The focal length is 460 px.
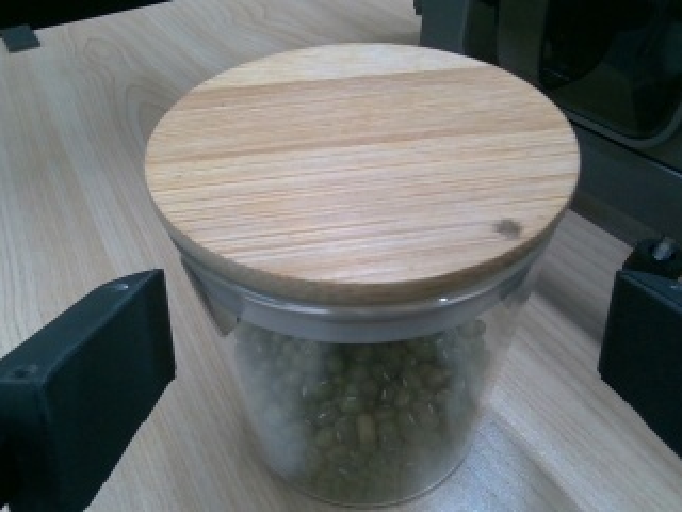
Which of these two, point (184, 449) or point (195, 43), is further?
point (195, 43)

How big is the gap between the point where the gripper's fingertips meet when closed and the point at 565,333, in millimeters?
105

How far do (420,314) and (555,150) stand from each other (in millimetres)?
42

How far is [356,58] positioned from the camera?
0.115 meters

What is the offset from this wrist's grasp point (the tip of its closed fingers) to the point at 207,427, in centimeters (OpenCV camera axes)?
(-5.5, 4.9, 4.3)

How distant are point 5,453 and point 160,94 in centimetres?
30.2

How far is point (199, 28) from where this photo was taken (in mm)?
399

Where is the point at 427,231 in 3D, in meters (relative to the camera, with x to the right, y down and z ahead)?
(0.013, -0.004, 0.072)

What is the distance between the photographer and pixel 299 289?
68 millimetres

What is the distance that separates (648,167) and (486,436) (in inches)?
4.57

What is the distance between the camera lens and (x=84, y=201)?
24.0cm

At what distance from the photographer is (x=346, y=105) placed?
0.326 ft

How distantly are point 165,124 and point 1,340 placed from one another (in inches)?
5.62

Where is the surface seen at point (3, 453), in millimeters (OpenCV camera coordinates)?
(-42, 24, 57)

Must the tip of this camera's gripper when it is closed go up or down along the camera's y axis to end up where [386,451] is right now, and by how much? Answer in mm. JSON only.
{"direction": "down", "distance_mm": 37}

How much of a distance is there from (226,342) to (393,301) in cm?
4.3

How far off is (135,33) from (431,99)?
0.388 meters

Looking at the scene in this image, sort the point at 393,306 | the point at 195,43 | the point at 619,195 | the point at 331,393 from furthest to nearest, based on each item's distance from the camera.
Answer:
the point at 195,43 > the point at 619,195 > the point at 331,393 > the point at 393,306

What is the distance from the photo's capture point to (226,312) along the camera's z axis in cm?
8.2

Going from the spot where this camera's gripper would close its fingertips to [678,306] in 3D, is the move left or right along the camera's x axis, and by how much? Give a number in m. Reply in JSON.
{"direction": "right", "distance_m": 0.045}

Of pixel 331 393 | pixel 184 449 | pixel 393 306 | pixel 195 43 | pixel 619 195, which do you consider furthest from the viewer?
pixel 195 43

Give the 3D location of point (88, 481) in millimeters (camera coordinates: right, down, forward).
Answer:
(-36, 32, 66)

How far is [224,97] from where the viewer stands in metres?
0.103

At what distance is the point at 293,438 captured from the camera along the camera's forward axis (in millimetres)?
112

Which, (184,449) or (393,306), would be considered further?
(184,449)

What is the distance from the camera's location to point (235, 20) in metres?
0.409
